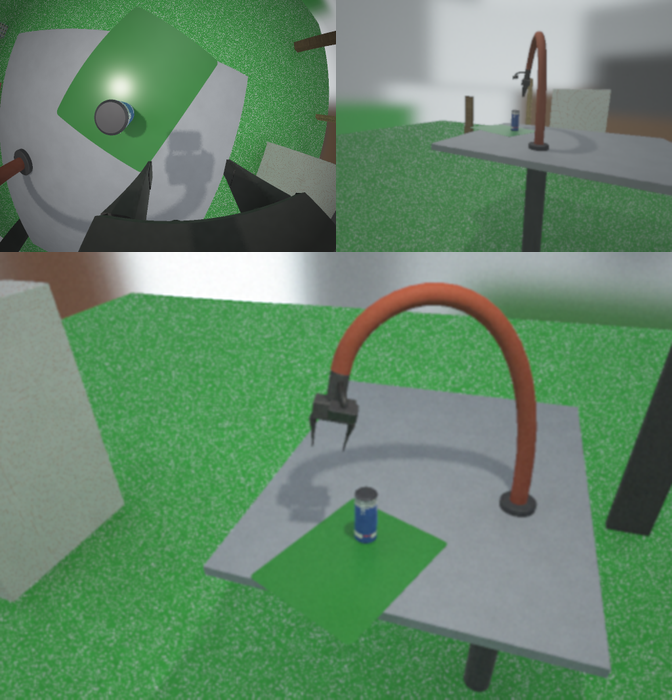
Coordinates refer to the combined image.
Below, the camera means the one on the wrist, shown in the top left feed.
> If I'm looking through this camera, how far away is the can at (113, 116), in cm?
18.4 centimetres.
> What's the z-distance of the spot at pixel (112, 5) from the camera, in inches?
34.1 inches.
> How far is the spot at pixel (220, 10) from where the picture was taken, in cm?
104.8 centimetres.
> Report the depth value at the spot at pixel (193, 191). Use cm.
38.1 centimetres.
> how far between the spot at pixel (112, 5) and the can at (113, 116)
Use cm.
139.5 centimetres.
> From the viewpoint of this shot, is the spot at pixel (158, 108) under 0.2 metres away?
Nope.
